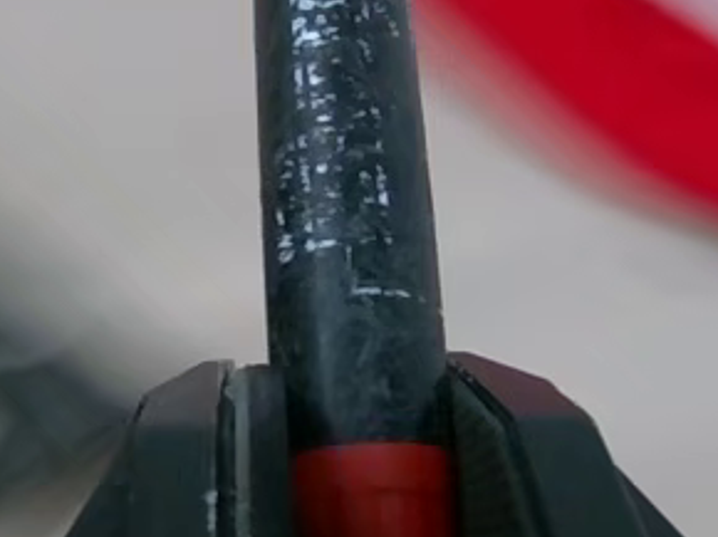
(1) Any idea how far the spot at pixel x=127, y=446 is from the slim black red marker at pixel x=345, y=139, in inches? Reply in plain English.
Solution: That's roughly 1.5 inches.
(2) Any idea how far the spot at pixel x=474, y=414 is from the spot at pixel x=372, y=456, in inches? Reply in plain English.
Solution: That's roughly 0.4 inches.
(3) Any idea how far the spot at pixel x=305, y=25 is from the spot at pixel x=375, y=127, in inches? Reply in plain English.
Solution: That's roughly 0.5 inches.
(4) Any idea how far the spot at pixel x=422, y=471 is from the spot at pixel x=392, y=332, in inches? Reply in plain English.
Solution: That's roughly 0.5 inches.
